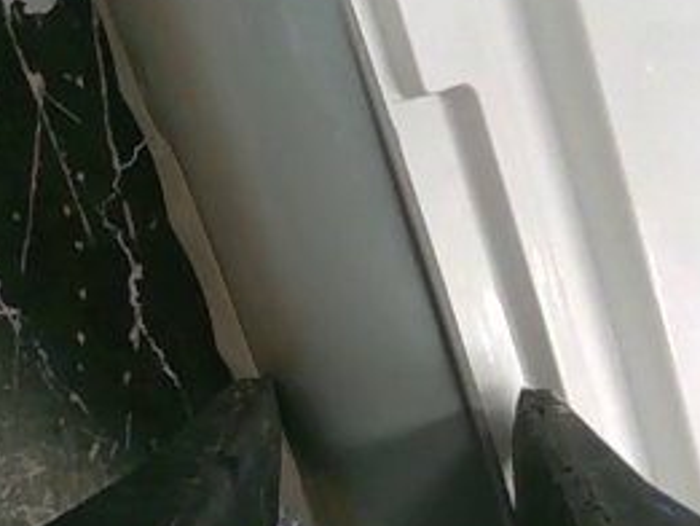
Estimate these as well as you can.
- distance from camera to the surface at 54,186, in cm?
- 27.2 cm
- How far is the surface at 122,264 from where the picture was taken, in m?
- 0.280 m
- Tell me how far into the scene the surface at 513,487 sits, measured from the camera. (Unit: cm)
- 14.0 cm
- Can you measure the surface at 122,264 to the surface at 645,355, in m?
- 0.156 m
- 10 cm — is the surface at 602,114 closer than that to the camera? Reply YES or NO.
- NO
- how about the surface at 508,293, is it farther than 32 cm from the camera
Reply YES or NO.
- NO
